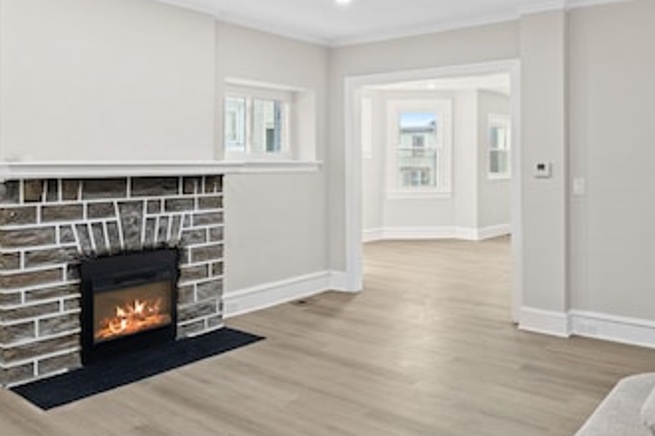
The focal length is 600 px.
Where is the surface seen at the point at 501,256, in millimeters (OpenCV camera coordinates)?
(2404, 513, 8491)

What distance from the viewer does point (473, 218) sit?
1021 centimetres

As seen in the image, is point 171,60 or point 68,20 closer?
point 68,20

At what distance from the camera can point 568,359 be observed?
4108mm

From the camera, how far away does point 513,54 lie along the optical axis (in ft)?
15.8

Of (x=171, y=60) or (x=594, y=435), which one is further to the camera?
(x=171, y=60)

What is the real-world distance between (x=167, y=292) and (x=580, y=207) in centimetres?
316

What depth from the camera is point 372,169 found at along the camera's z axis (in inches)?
401

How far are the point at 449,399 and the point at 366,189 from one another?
6.80m

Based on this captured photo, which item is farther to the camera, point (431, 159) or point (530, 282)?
point (431, 159)

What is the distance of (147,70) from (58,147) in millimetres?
901

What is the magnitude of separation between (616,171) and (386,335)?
2090 mm

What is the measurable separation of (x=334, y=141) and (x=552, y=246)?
231 centimetres

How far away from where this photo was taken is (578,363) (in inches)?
159

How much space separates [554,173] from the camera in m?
4.65

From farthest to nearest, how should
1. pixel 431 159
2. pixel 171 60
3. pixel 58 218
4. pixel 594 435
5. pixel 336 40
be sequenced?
1. pixel 431 159
2. pixel 336 40
3. pixel 171 60
4. pixel 58 218
5. pixel 594 435

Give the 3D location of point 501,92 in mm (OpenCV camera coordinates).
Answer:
(3064, -2253, 10574)

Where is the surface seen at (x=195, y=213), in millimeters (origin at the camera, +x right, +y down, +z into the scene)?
(-1006, -47, 4530)

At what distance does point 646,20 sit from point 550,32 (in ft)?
2.09

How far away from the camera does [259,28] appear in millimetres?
5226

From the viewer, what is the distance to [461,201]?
10.3 metres

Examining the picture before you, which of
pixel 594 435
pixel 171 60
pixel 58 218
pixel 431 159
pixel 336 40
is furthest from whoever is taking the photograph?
pixel 431 159

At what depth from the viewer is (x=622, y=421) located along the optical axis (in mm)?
2698
